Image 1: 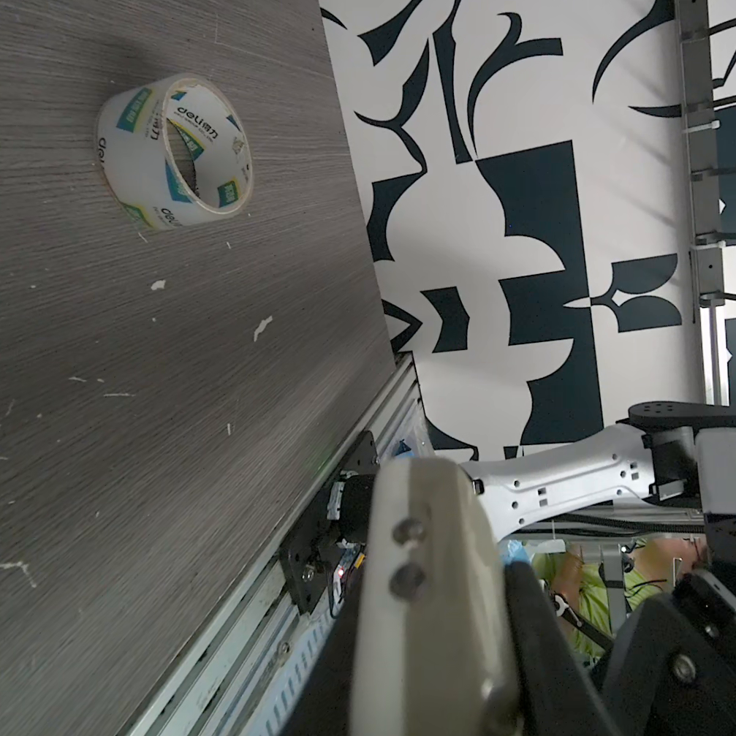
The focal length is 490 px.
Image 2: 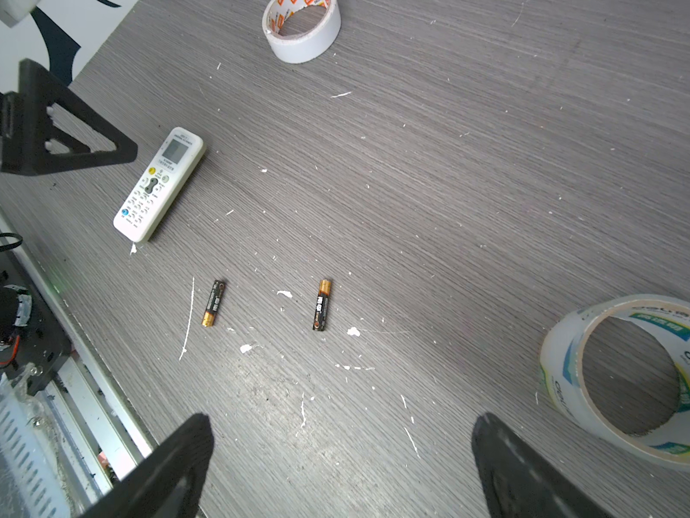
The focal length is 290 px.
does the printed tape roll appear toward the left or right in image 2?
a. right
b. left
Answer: a
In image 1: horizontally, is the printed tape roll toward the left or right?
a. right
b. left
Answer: b
